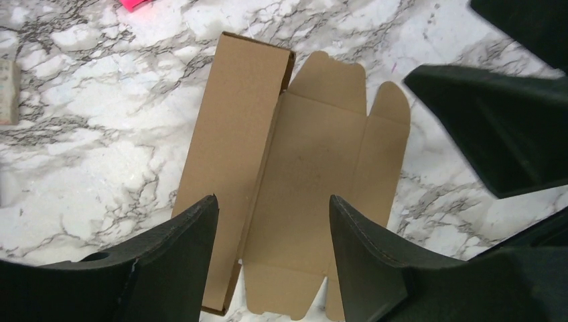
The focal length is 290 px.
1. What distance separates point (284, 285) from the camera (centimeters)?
around 29.4 cm
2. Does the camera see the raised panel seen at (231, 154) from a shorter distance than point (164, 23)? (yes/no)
yes
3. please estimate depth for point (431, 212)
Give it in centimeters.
around 31.6 cm
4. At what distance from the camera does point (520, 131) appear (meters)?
around 0.134 m
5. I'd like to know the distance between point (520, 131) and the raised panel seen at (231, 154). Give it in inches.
around 6.1 in
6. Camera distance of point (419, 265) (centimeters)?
around 6.1 cm
